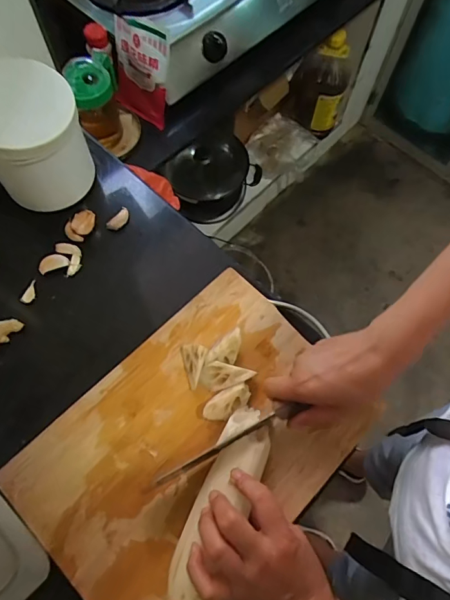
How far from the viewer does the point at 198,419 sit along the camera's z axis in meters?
0.452

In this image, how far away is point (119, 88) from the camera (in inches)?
32.04

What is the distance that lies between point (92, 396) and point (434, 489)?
33.5cm

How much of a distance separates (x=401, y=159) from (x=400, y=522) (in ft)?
4.881

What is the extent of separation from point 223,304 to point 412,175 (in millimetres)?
1370

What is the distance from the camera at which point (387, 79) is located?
154.6 centimetres

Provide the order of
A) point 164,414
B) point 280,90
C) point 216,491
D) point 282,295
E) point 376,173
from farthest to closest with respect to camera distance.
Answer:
point 376,173 → point 282,295 → point 280,90 → point 164,414 → point 216,491

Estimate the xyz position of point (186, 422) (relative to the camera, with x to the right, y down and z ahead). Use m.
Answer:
(-0.040, 0.129, 0.451)

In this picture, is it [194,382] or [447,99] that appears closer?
[194,382]

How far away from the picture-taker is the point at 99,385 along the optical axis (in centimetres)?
45.8

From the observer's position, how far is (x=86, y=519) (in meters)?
0.407

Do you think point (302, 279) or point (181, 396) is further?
point (302, 279)

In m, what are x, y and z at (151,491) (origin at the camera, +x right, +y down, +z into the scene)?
(-0.073, 0.189, 0.422)

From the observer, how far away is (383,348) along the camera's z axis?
14.78 inches

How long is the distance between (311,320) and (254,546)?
0.255 m

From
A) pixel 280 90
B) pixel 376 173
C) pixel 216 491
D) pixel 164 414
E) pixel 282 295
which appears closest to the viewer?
pixel 216 491

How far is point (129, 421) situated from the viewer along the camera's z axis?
1.459 feet

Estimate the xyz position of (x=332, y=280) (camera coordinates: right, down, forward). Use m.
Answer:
(0.353, -0.065, 1.409)

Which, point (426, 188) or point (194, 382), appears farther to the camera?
point (426, 188)

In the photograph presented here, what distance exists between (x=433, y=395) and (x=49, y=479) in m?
1.216

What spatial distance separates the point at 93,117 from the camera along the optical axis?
2.388 ft

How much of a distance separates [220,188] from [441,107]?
0.835 m

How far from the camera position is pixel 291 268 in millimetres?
1399
